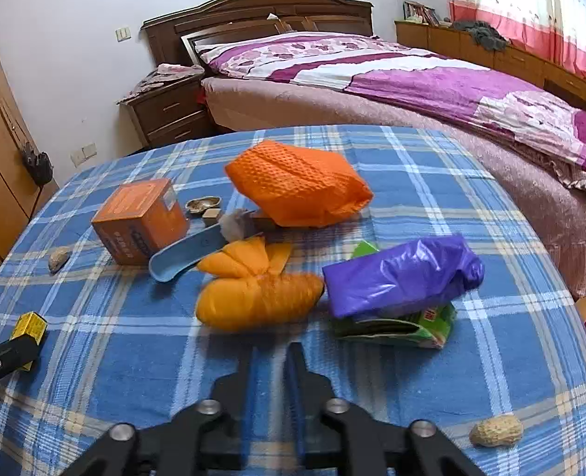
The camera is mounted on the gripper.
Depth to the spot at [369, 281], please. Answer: 12.1 centimeters
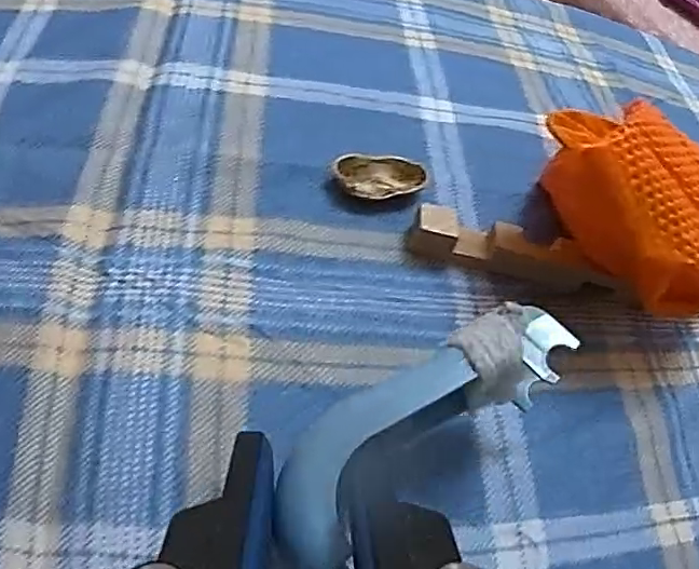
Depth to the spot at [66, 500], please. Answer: 12.2 centimeters
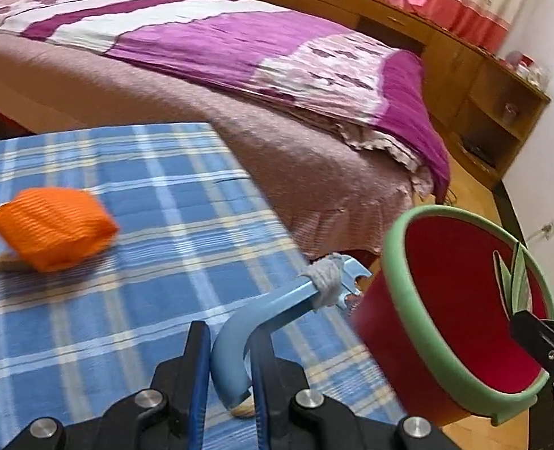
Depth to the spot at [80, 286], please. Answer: 21.5 centimeters
